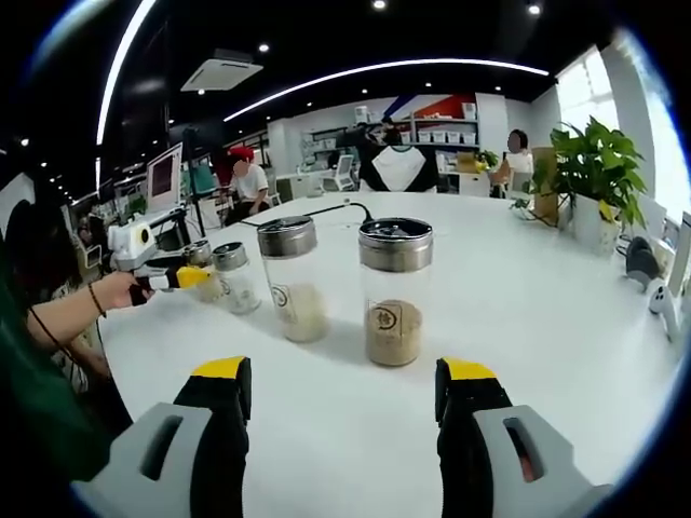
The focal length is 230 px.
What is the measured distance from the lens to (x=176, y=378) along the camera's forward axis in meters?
0.170

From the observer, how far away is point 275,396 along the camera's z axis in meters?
0.164

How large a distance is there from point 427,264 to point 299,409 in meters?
0.149

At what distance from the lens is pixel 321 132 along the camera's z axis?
5108mm

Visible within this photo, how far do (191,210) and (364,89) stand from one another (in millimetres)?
4704

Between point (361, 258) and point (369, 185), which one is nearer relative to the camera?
point (361, 258)

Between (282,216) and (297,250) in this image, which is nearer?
(297,250)

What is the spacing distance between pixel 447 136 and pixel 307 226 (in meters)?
4.910

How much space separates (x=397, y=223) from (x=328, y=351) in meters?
0.139

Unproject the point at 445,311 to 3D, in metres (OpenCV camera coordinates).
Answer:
(0.121, 0.062, 0.246)

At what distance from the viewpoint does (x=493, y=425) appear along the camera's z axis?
0.047 m

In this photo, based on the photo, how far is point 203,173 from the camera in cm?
155.6

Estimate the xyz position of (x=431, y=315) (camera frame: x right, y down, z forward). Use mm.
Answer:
(101, 66, 243)

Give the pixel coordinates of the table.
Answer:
(561, 313)

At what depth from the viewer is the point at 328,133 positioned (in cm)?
504.1

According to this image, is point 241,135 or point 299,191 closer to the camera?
point 299,191

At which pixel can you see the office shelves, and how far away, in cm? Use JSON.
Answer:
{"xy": [432, 135], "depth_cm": 395.8}

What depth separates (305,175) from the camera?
3419mm

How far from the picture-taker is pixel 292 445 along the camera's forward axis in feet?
0.399
